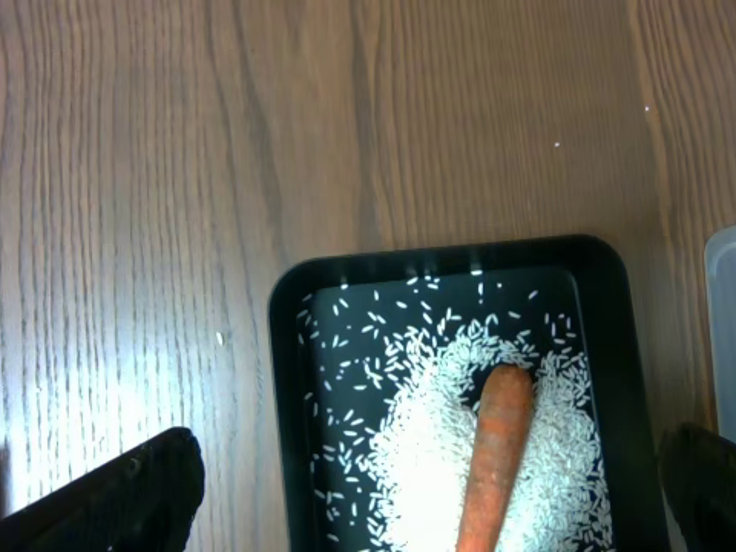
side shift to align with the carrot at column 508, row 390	right: 43 mm
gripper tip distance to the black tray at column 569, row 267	225 mm
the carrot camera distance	265 mm
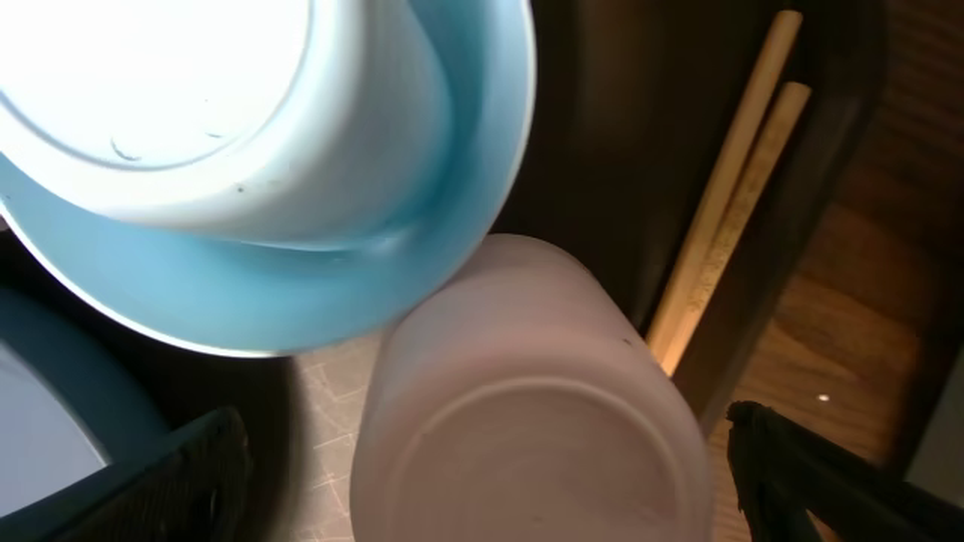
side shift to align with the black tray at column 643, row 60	right: 51 mm
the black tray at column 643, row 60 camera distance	150 mm
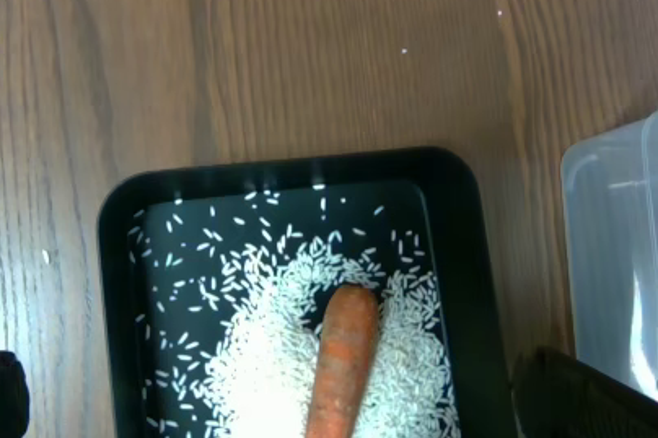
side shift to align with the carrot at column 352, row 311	right: 43 mm
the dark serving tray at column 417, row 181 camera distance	299 mm
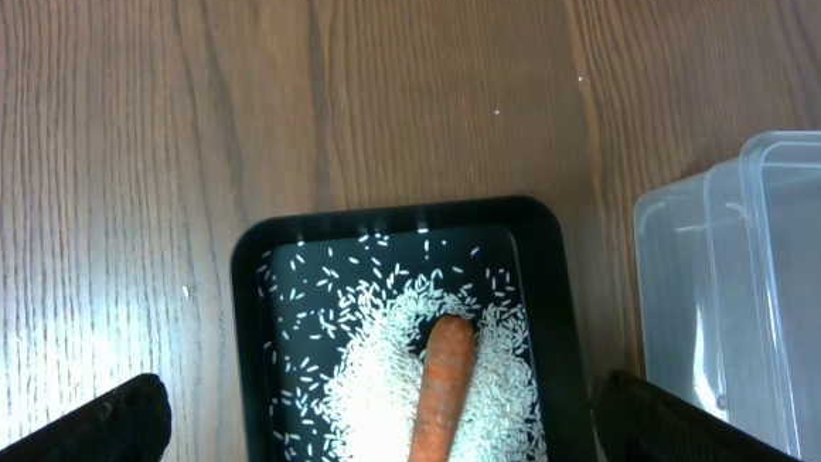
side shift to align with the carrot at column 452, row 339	right: 43 mm
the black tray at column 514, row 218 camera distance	293 mm
